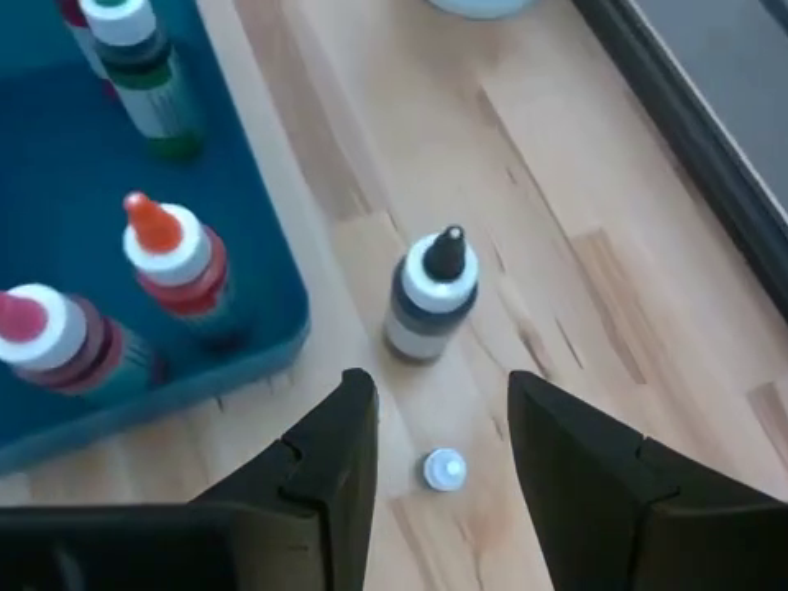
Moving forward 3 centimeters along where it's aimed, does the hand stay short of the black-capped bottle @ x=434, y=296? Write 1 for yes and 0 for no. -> 1
